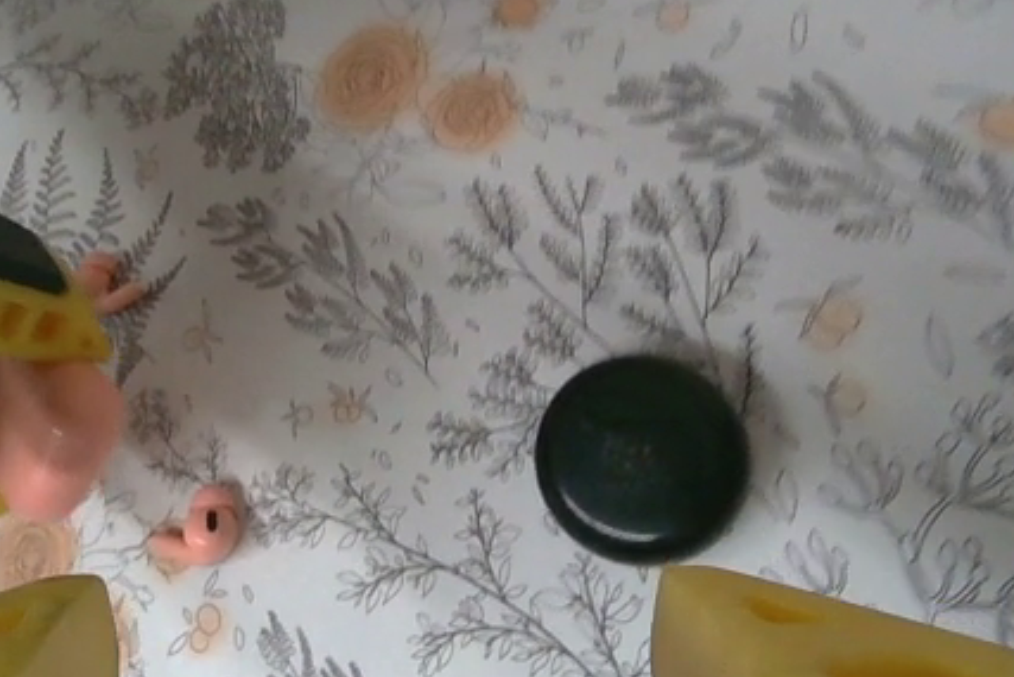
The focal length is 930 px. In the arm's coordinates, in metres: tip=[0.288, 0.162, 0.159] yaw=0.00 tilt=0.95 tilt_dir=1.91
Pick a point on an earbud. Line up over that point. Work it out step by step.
Earbud: at (205, 540)
Where the gripper would land: (648, 653)
Error right in the picture ≈ -0.115 m
Error up in the picture ≈ 0.033 m
Picture right, in the arm's axes = (cos(yaw), sin(yaw)) = (cos(0.00), sin(0.00)) = (1.000, 0.000)
Picture up, in the arm's axes = (-sin(yaw), cos(yaw)) = (0.000, 1.000)
Move = error right · picture right + error up · picture up = -0.115 · (1.000, 0.000) + 0.033 · (0.000, 1.000) = (-0.115, 0.033) m
New position = tip + move = (0.288, 0.162) + (-0.115, 0.033) = (0.173, 0.195) m
Length of the move = √((-0.115)² + 0.033²) = 0.120 m
Lined up before moving (within 0.02 m)? 0.120 ≥ 0.02, so no
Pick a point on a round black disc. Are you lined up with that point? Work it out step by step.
Round black disc: at (642, 457)
Where the gripper would land: (648, 653)
Error right in the picture ≈ 0.008 m
Error up in the picture ≈ 0.040 m
Picture right, in the arm's axes = (cos(yaw), sin(yaw)) = (cos(0.00), sin(0.00)) = (1.000, 0.000)
Picture up, in the arm's axes = (-sin(yaw), cos(yaw)) = (0.000, 1.000)
Move = error right · picture right + error up · picture up = 0.008 · (1.000, 0.000) + 0.040 · (0.000, 1.000) = (0.008, 0.040) m
New position = tip + move = (0.288, 0.162) + (0.008, 0.040) = (0.296, 0.202) m
Length of the move = √(0.008² + 0.040²) = 0.041 m
Lined up (within 0.02 m)? 0.041 ≥ 0.02, so no
